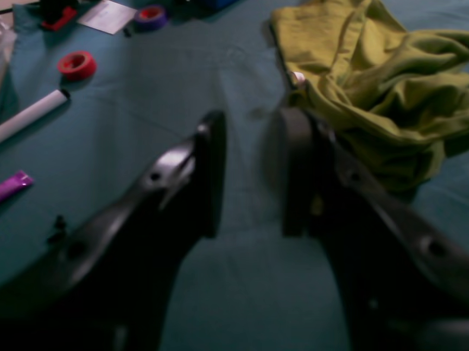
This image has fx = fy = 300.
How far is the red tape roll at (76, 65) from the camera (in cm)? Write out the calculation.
Actual size ≈ 4.6 cm
Edge pixels: (63, 75), (92, 56)
Size in the image = √((92 - 63)² + (75 - 56)²) = 35 px
Depth = focal length × actual size / size in the image = 300 × 4.6 / 35 = 39.4 cm
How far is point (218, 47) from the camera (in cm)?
42.1
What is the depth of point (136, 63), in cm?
41.9
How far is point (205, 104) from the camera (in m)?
0.36
